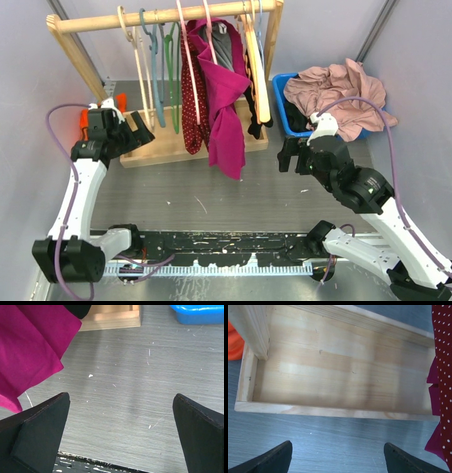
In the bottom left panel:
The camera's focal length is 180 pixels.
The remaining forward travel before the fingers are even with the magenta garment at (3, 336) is 3 inches.
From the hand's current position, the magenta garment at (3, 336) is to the left.
